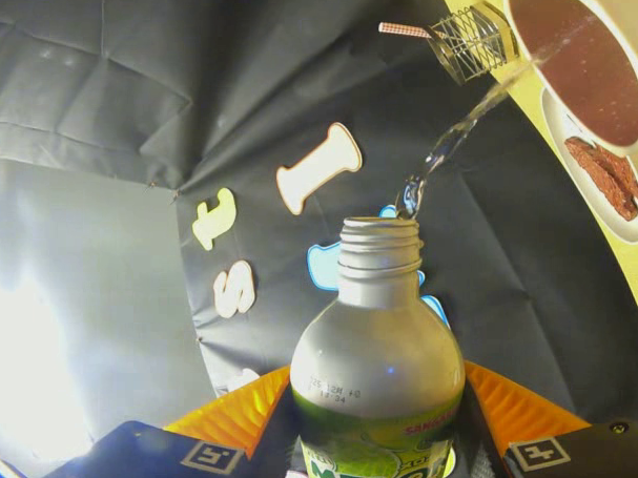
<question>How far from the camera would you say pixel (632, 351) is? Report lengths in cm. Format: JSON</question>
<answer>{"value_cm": 36}</answer>
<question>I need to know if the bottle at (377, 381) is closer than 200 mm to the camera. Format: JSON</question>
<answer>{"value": true}</answer>
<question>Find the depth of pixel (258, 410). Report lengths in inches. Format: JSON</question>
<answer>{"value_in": 4}</answer>
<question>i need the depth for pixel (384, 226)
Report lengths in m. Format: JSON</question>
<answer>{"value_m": 0.11}</answer>
